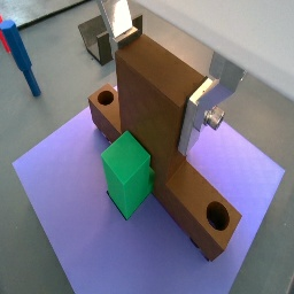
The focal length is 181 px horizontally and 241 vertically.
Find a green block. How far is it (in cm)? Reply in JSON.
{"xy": [127, 166], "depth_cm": 14.7}
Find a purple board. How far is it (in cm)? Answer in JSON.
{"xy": [64, 197], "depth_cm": 19.2}
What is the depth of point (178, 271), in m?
0.161
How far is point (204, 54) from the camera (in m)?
0.420
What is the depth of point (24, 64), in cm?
30.1
